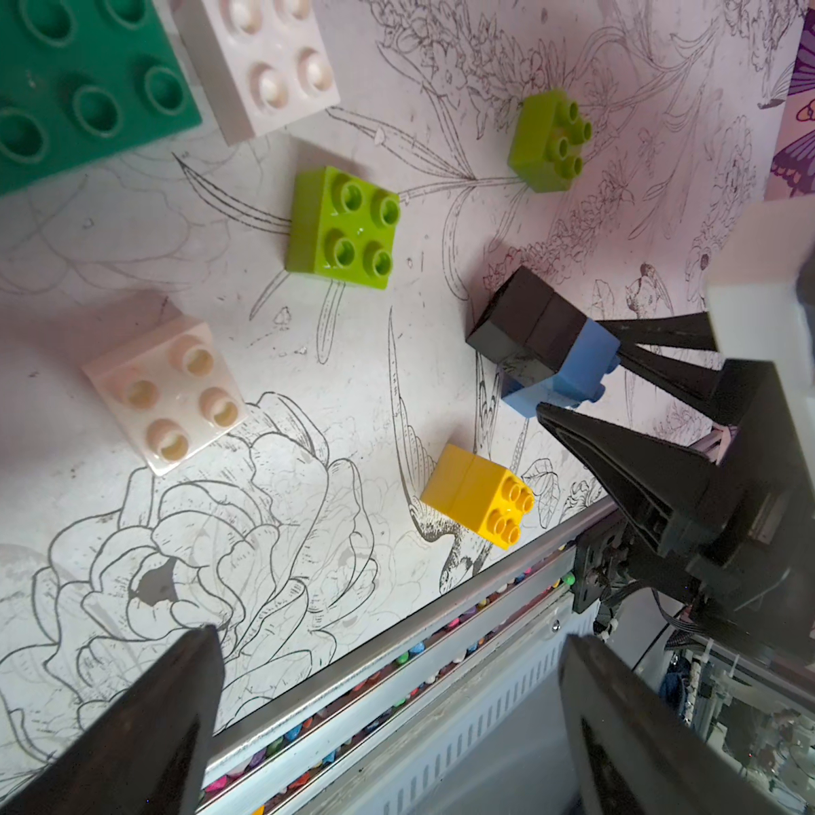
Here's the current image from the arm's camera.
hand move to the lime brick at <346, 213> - Left: 0.017 meters, up: 0.072 meters, forward: 0.095 meters.
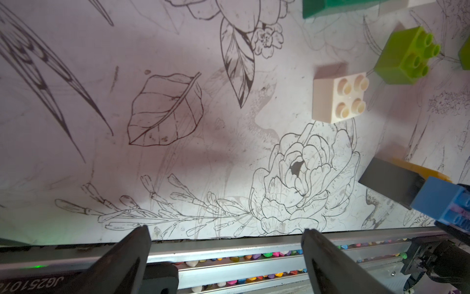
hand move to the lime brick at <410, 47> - Right: 0.147 meters, up: 0.093 meters, forward: 0.089 meters.
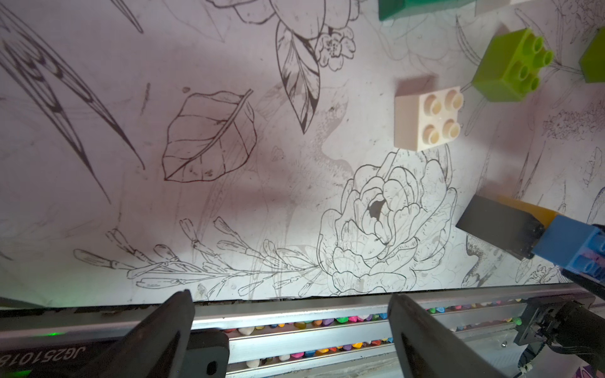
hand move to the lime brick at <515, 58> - Right: 0.144 meters, up: 0.095 meters, forward: 0.095 meters.
